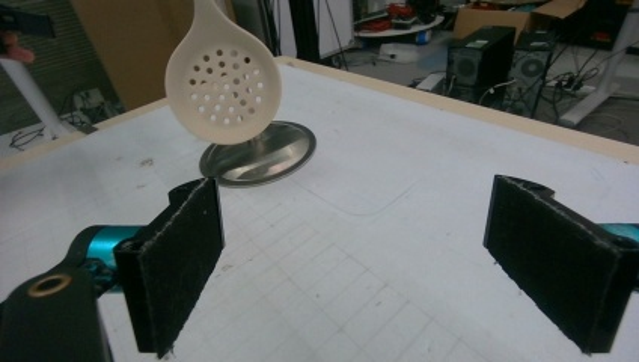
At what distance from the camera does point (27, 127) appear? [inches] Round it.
82
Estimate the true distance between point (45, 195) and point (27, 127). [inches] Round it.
91
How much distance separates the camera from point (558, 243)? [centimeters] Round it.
7
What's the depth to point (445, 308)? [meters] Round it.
0.22
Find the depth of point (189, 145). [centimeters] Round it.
45
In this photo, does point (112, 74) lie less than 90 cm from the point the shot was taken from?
no
